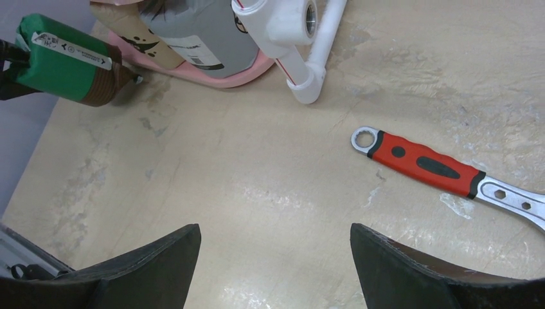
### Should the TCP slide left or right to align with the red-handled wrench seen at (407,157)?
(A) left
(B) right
(B)

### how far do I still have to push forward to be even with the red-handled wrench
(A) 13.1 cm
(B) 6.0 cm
(A)

